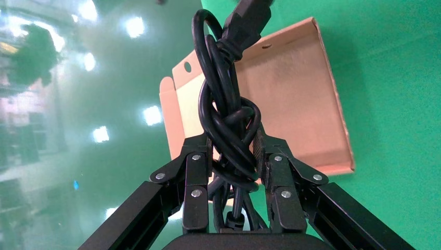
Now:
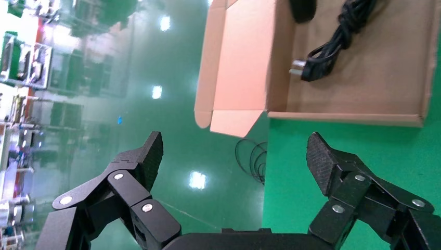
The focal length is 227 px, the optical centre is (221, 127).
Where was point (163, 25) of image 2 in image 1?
[87, 65]
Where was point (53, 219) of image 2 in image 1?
on the gripper
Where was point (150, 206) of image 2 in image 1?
on the gripper
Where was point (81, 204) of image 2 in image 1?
on the gripper
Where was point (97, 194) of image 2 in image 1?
on the gripper
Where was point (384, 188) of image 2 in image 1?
on the gripper
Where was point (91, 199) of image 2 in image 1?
on the gripper
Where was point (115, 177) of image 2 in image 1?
on the gripper
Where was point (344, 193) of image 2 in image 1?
on the gripper
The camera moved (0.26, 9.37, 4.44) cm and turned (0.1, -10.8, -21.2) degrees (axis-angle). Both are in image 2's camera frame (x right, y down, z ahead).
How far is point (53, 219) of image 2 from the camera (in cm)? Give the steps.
Match in image 1: it moves with the camera, so can't triangulate
Estimated depth: about 8.1 cm
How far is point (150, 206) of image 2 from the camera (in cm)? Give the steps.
Match in image 1: it moves with the camera, so can't triangulate
Estimated depth: about 8.8 cm
